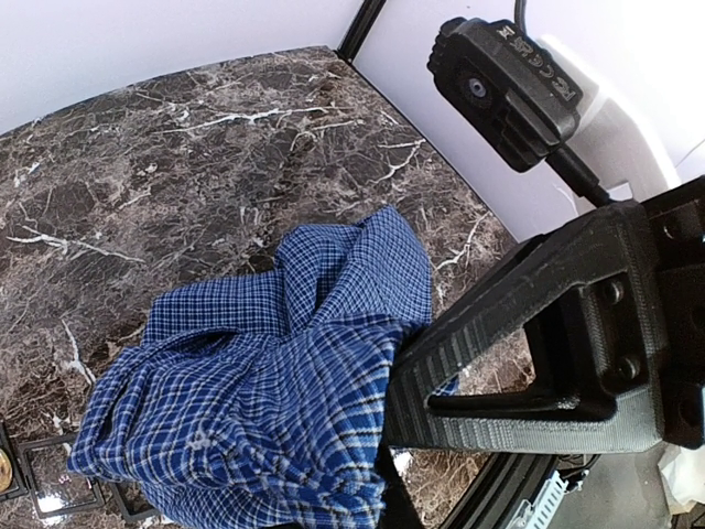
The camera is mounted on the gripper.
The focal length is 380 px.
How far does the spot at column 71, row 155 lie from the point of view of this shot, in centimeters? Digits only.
36.7

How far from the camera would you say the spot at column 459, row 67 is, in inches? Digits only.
4.5

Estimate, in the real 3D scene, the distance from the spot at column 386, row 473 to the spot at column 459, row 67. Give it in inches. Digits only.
4.9

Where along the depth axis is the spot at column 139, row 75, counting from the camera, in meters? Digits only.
0.453

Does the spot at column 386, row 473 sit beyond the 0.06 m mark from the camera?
Yes.

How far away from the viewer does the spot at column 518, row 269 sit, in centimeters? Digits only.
9.4

